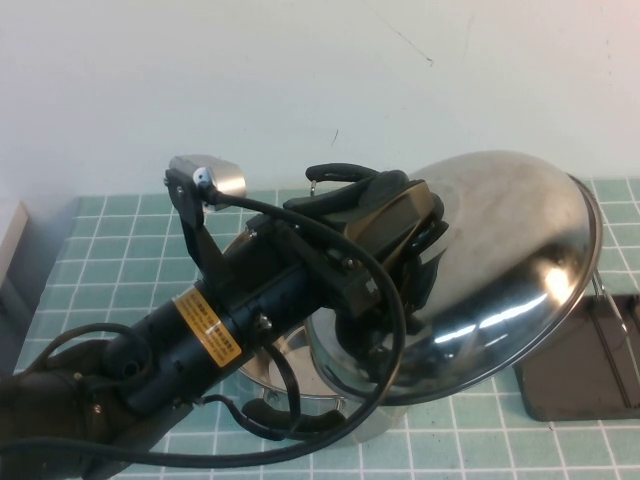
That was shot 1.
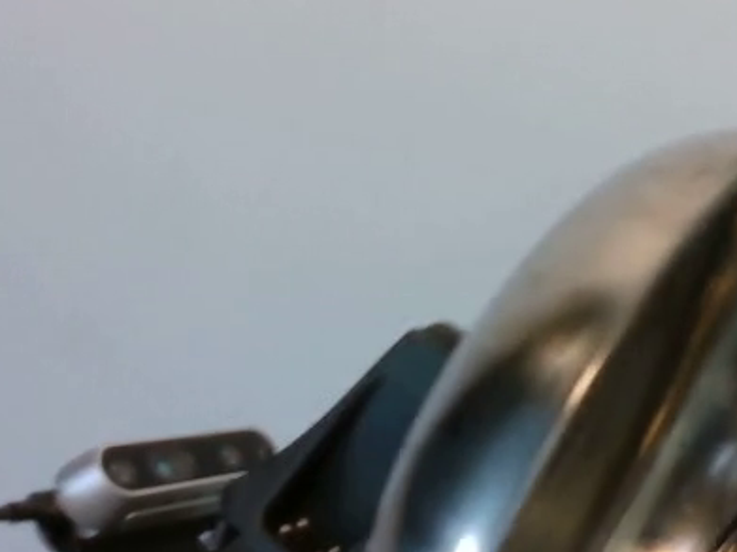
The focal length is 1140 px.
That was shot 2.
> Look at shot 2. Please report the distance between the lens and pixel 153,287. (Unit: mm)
Pixel 153,287 appears at a camera distance of 656 millimetres.
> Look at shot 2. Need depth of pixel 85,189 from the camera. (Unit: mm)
The picture puts pixel 85,189 at a depth of 632 millimetres.
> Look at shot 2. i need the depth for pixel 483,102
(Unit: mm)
From the lens, pixel 483,102 is about 618 millimetres away.
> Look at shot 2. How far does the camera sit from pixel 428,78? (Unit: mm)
The picture puts pixel 428,78 at a depth of 611 millimetres.
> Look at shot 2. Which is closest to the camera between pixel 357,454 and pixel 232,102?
Between pixel 357,454 and pixel 232,102, the one more in the foreground is pixel 357,454.
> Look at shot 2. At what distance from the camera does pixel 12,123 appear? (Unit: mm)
The distance between the lens and pixel 12,123 is 616 millimetres.
